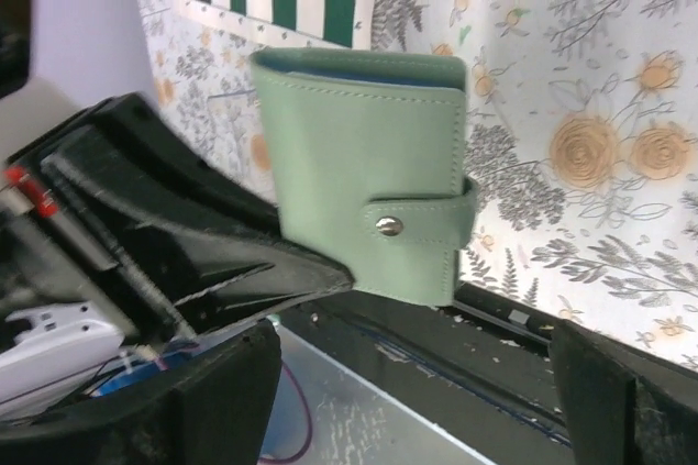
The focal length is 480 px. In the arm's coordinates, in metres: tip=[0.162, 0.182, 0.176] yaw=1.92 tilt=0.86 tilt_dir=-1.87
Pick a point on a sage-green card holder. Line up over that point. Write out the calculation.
Sage-green card holder: pixel (363, 109)
Going straight down, the gripper lands at: (628, 213)
Error right in the picture ≈ -0.033 m
Error up in the picture ≈ 0.063 m
Picture right, in the arm's axes = (cos(yaw), sin(yaw)) = (cos(1.92), sin(1.92)) = (-0.342, 0.940)
Picture up, in the arm's axes = (-sin(yaw), cos(yaw)) = (-0.940, -0.342)
Move = error right * picture right + error up * picture up = -0.033 * (-0.342, 0.940) + 0.063 * (-0.940, -0.342) = (-0.048, -0.053) m
New position = tip + move = (0.162, 0.182) + (-0.048, -0.053) = (0.114, 0.129) m
Distance to move = sqrt((-0.048)^2 + (-0.053)^2) = 0.072 m
Lined up before the move (within 0.02 m)? 0.072 >= 0.02, so no
